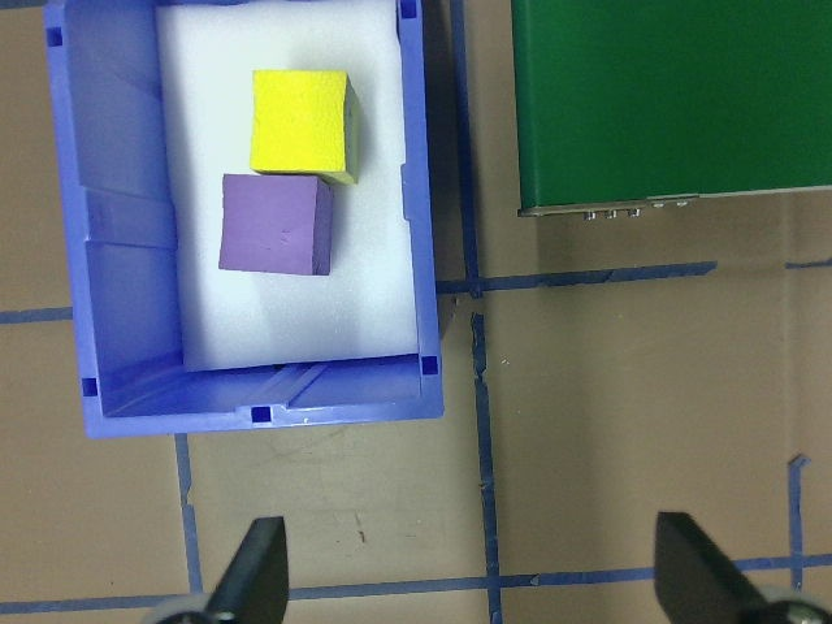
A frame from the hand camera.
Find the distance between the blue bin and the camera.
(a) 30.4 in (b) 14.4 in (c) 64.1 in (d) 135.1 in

b

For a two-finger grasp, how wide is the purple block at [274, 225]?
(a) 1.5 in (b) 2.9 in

b

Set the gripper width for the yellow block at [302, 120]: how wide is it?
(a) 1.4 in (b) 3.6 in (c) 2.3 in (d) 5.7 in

c

